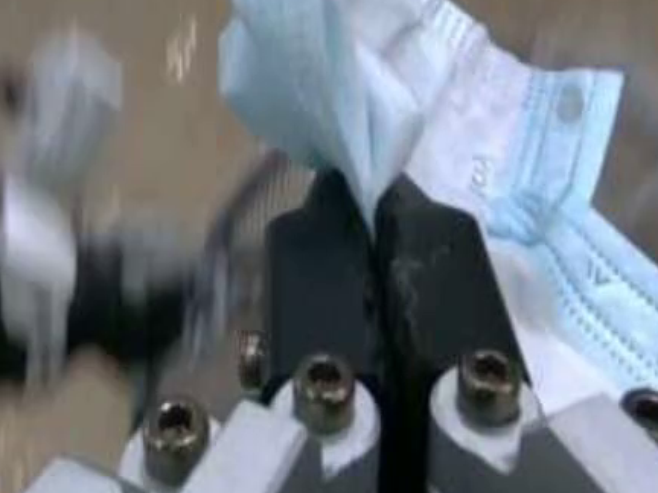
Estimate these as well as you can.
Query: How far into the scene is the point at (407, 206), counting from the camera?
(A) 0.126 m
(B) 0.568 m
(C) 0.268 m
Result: (A)
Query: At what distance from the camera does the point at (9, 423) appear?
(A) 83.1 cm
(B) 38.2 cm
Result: (A)
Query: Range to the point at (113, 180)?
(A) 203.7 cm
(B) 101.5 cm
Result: (B)
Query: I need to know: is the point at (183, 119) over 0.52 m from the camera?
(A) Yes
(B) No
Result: (A)
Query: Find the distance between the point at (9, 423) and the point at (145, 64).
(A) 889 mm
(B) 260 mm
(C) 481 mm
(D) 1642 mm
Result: (C)
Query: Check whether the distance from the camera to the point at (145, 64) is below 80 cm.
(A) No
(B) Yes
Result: (A)
